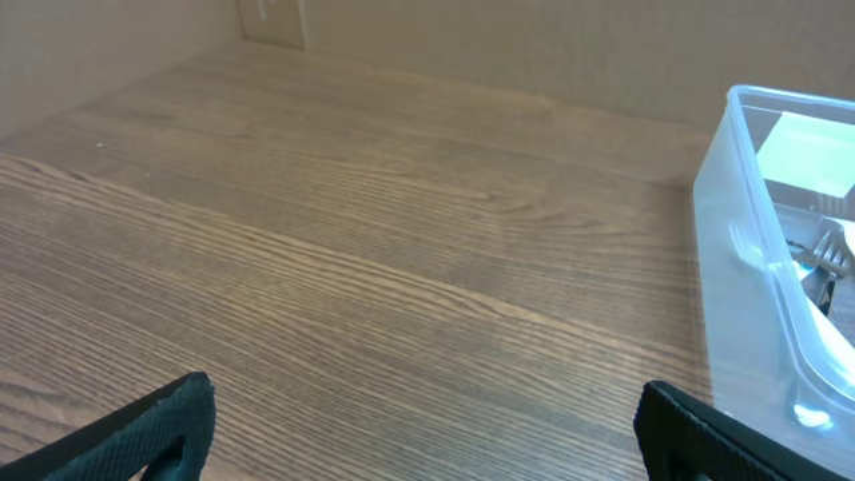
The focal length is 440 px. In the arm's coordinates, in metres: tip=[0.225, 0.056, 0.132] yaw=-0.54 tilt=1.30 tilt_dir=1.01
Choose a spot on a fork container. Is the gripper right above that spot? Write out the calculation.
Fork container: pixel (748, 267)
Spot straight below the gripper: below the picture
Error right in the picture ~ 0.186 m
Error up in the picture ~ 0.125 m
Picture right, in the arm's axes = (cos(yaw), sin(yaw)) = (cos(-0.54), sin(-0.54)) = (0.858, -0.514)
Picture up, in the arm's axes = (-sin(yaw), cos(yaw)) = (0.514, 0.858)
Move = error right * picture right + error up * picture up = 0.186 * (0.858, -0.514) + 0.125 * (0.514, 0.858) = (0.224, 0.012) m
Goal = tip + move = (0.225, 0.056) + (0.224, 0.012) = (0.449, 0.068) m
Length of the move = sqrt(0.224**2 + 0.012**2) = 0.224 m
Lined up (within 0.02 m)? 0.224 >= 0.02, so no
